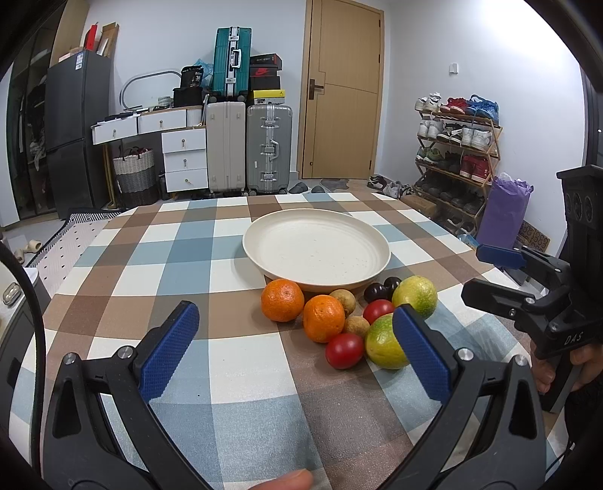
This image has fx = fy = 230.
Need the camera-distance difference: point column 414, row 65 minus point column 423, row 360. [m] approx. 1.74 m
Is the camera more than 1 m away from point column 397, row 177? yes
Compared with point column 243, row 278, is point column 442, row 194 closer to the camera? no
